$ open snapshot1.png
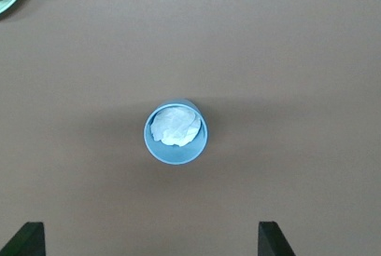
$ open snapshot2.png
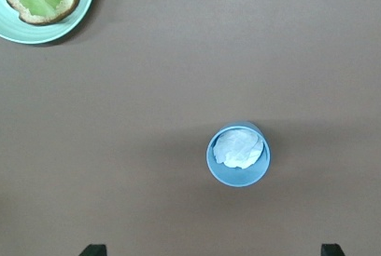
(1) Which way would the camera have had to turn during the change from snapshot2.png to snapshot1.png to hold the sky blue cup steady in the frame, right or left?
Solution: left
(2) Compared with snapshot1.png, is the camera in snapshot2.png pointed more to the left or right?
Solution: left
